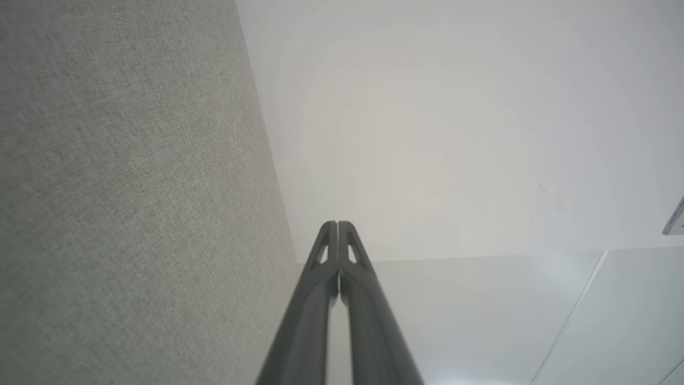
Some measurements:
Along the camera's viewing axis, point (86, 251) is 5.3 in out.
The actual distance between point (349, 25) and point (241, 335) is close to 20.5 in.
Of point (482, 306) and point (239, 201), the one sitting further away is point (482, 306).
When point (181, 132) and point (95, 340) are compared by camera distance, the farther is point (181, 132).
In the real scene, point (95, 340) and point (482, 306) are separated by 34.0 in, point to point.
Point (239, 201) and point (181, 132) sit about 4.1 in from each other.
From the viewpoint of this photo, point (349, 25) is 19.2 in away.
Seen from the camera, point (241, 335) lies at a depth of 11.1 in.
